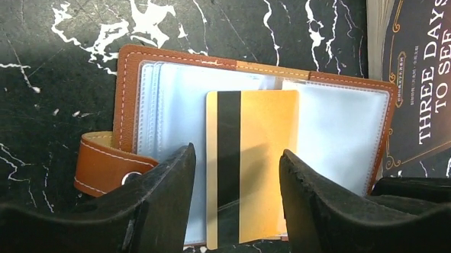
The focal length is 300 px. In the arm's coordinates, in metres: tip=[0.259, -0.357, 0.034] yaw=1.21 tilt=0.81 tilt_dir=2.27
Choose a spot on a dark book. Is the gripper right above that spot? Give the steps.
Dark book: pixel (442, 71)
Spot straight below the gripper: (230, 153)
Gap right in the picture: about 0.181 m
Gap up in the picture: about 0.041 m
Picture right, in the arm's axes = (cos(yaw), sin(yaw)) = (cos(1.21), sin(1.21)) = (0.353, 0.936)
Picture up, in the arm's axes = (-sin(yaw), cos(yaw)) = (-0.936, 0.353)
Move = gap right * picture right + gap up * picture up = 0.181 * (0.353, 0.936) + 0.041 * (-0.936, 0.353) = (0.026, 0.184) m
New position = tip + move = (0.259, -0.357) + (0.026, 0.184) = (0.285, -0.173) m
Distance to move = sqrt(0.026^2 + 0.184^2) = 0.186 m
Lined up (within 0.02 m)? 0.186 >= 0.02, so no
